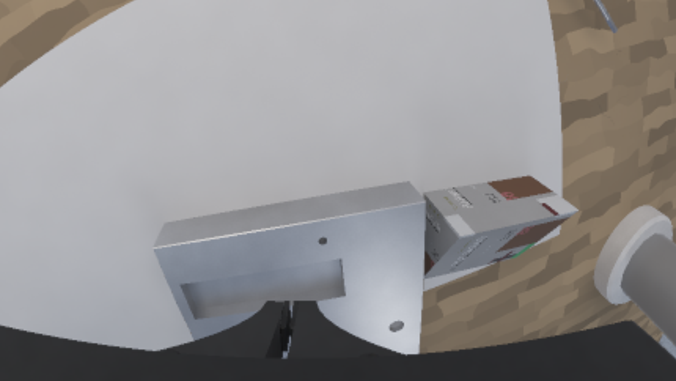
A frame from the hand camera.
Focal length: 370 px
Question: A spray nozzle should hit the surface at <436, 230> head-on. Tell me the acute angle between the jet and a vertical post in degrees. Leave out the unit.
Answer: 90

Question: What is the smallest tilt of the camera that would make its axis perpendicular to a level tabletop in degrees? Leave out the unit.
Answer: 26

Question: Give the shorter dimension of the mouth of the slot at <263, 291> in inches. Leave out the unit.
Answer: 1

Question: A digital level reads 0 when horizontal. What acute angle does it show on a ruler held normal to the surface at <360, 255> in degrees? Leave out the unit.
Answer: 90

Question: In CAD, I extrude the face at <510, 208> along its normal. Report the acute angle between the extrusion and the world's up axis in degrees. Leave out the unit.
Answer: 90

